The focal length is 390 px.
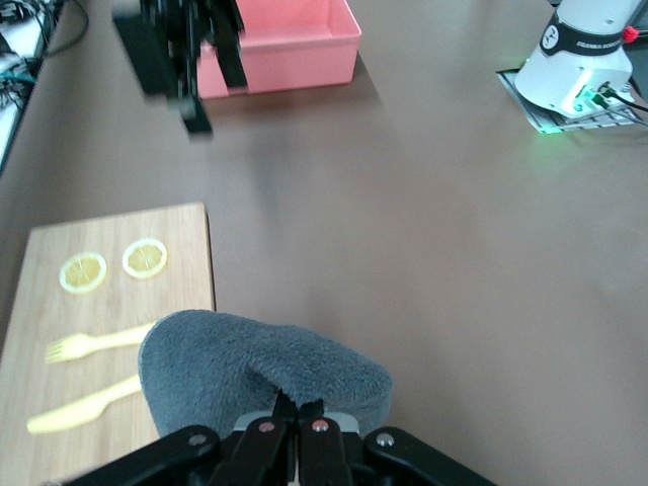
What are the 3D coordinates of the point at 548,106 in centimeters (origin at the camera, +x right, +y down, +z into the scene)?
(44.6, -28.4, 78.5)

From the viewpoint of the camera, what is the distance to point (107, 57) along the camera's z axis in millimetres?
860

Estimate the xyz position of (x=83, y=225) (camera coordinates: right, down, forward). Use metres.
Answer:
(-0.374, -0.034, 0.597)

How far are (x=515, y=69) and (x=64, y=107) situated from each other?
0.960 meters

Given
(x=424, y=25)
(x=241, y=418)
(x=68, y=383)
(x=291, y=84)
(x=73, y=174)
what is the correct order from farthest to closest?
1. (x=424, y=25)
2. (x=291, y=84)
3. (x=73, y=174)
4. (x=68, y=383)
5. (x=241, y=418)

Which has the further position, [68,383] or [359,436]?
[68,383]

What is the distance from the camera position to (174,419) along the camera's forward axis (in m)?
0.158

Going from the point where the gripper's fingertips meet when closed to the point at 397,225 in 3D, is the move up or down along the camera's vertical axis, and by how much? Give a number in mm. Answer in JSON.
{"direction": "up", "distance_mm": 97}

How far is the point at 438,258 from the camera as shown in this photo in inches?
23.23

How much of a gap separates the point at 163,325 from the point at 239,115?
0.661 m

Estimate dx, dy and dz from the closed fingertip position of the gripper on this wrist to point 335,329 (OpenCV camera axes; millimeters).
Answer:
(22, 47, 357)

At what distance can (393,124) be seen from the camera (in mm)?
761

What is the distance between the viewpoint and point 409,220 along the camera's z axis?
0.630m

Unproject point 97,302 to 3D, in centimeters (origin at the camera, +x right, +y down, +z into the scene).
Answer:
(-31.0, 7.4, 52.6)

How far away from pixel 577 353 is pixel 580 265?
14.9 cm

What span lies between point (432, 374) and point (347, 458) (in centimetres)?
41.6

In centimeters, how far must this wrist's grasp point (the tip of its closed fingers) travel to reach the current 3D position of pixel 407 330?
38.1

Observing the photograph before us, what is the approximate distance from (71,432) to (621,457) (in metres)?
0.618

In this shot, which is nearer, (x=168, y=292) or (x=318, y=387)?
(x=318, y=387)

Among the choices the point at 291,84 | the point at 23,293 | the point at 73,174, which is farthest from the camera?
the point at 291,84

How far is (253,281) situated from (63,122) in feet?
1.704

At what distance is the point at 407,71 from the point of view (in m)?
0.866

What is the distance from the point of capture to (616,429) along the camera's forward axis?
1.498 ft

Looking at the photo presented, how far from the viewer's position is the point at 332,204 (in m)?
0.643

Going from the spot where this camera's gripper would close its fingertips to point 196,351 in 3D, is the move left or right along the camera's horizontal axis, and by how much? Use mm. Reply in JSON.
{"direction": "left", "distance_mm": 43}

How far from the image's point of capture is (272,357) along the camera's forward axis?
14.8 centimetres

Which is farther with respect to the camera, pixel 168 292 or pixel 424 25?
pixel 424 25
